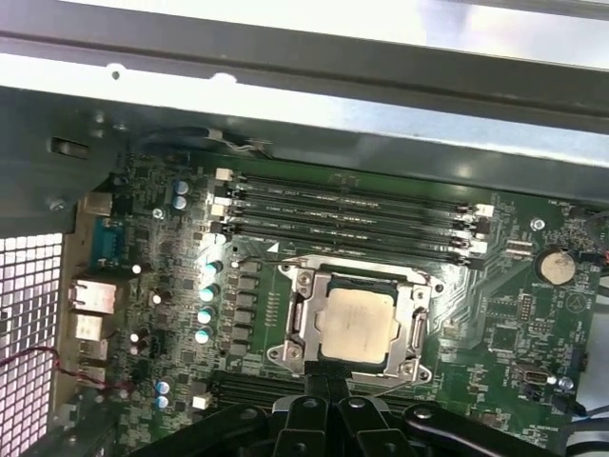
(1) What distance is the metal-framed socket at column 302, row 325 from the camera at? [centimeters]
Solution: About 23.0 centimeters
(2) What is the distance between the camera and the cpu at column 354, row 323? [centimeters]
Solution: About 22.8 centimeters
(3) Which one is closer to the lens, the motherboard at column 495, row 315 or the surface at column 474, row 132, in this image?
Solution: The surface at column 474, row 132
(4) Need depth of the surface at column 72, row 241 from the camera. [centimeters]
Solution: About 20.6 centimeters
